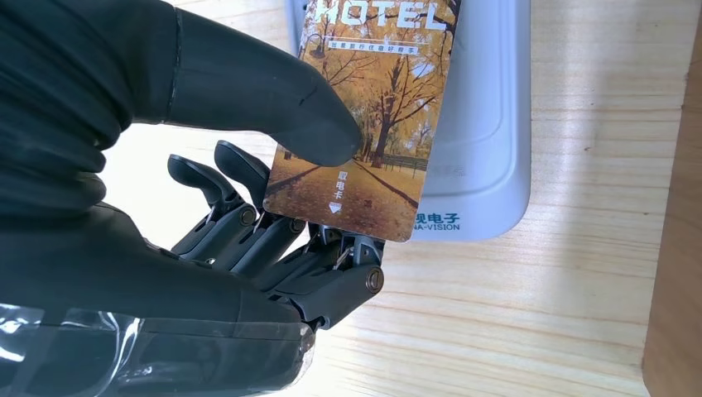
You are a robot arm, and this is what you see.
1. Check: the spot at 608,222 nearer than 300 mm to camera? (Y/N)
Y
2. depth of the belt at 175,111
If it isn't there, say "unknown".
unknown
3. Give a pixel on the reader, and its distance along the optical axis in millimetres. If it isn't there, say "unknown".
491,124, 124 mm
